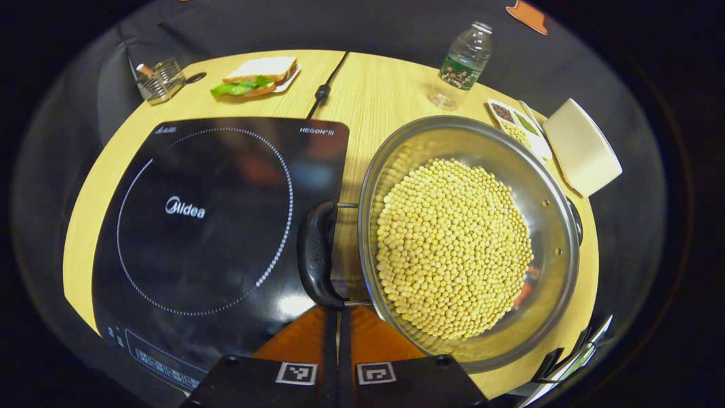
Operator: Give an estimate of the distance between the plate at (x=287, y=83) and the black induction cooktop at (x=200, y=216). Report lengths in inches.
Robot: Approx. 11.4 inches.
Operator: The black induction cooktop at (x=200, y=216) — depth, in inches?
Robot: Approx. 5.5 inches.
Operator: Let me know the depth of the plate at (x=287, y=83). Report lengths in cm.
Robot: Approx. 29.7 centimetres.
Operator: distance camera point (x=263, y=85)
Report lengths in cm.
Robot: Approx. 26.1 centimetres.
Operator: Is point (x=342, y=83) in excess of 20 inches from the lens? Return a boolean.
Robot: False
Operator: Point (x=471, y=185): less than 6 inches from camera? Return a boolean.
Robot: False
